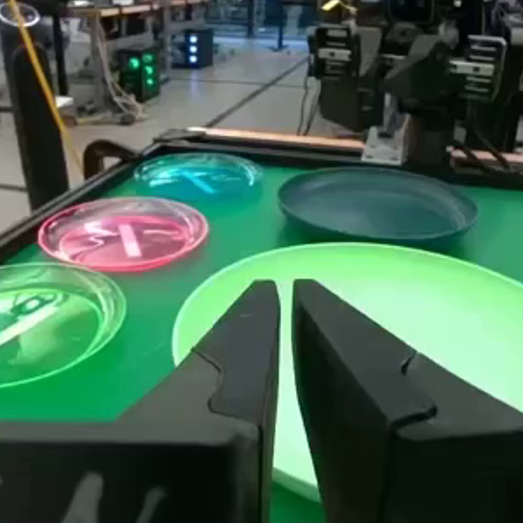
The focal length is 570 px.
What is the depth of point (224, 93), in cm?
502.8
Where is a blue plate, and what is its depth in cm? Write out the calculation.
Position in the image: (384, 206)
Endpoints: (279, 197), (477, 215)
Span in pixels = √((477 - 279)² + (215 - 197)²) = 199 px
Actual span ≈ 19.5 cm
Depth = focal length × actual span / span in pixels = 570 × 19.5 / 199 = 55.9 cm
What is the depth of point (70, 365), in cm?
35.8
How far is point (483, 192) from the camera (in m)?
0.66
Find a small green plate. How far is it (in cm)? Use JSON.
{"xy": [14, 321], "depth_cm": 40.9}
